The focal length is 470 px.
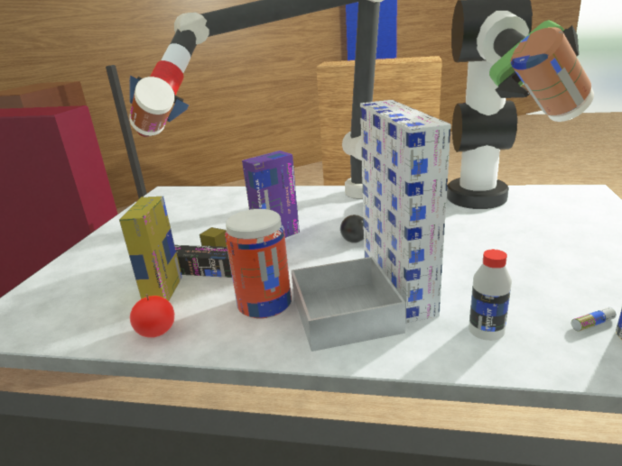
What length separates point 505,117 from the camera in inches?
38.63

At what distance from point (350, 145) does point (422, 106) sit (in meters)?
0.96

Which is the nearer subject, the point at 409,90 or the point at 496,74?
the point at 496,74

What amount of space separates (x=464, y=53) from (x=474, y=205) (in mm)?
348

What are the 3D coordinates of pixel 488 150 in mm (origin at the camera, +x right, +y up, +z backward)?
(389, 181, -1018)

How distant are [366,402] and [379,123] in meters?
1.01

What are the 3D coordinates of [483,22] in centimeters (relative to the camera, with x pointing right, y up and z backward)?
(29.5, 36.2, -80.2)

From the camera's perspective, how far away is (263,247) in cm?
67.0

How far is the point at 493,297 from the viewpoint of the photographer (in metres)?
0.61

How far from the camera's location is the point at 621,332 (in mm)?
610

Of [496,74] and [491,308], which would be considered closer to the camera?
[491,308]

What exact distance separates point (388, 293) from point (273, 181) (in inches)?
13.79

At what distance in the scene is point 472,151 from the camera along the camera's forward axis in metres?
1.03

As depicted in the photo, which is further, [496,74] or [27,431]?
[496,74]

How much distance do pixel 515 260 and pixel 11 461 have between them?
77.3 centimetres

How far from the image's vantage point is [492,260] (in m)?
0.60

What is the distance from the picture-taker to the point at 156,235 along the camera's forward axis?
2.477 ft

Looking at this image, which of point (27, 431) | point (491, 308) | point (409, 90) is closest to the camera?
point (27, 431)

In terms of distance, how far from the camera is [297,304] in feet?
2.41

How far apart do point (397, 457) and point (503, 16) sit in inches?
29.72

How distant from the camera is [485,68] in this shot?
3.123 ft

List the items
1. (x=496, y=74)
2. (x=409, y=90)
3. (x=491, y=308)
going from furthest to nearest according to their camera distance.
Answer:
(x=409, y=90)
(x=496, y=74)
(x=491, y=308)

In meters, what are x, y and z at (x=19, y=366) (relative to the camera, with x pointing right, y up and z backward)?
(-0.435, -0.200, -0.703)
